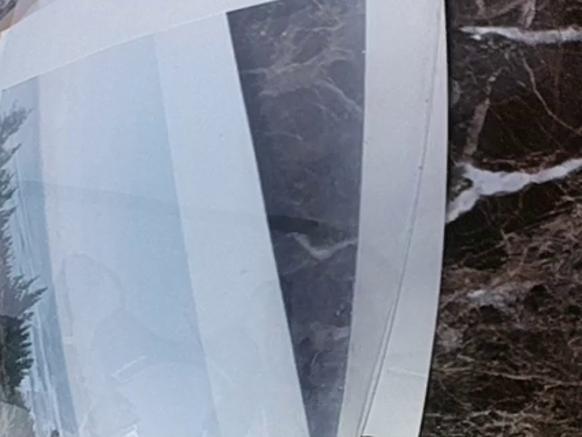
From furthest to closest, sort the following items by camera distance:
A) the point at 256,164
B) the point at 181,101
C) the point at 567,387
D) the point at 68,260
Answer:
the point at 68,260, the point at 181,101, the point at 256,164, the point at 567,387

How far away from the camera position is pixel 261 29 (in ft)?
0.537

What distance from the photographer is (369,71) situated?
0.466 ft

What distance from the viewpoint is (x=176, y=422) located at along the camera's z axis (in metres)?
0.168

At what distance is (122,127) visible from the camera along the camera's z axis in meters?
0.197

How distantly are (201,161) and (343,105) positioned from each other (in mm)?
58

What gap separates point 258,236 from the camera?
15.7 cm

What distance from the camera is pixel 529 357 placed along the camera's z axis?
0.112 m

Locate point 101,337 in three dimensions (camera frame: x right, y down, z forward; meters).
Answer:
(-0.085, 0.054, 0.195)

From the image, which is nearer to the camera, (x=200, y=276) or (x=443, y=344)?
(x=443, y=344)

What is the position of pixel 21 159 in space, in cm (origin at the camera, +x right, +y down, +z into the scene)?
(-16.1, -3.6, 24.6)

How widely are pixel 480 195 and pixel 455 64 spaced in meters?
0.040

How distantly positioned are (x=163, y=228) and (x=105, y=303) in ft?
0.161

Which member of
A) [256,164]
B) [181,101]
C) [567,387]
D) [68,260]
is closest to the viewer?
[567,387]

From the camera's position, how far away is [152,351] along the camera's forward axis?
0.178m

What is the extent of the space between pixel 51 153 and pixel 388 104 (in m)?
0.182

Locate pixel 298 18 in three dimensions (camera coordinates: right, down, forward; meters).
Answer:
(0.003, -0.071, 0.157)

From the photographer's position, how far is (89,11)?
0.223 metres

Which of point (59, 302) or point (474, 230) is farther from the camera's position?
point (59, 302)

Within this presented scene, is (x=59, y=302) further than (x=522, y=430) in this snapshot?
Yes

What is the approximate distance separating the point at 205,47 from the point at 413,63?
85mm

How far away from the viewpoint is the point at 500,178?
0.397 ft

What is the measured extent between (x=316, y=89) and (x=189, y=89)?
56 mm
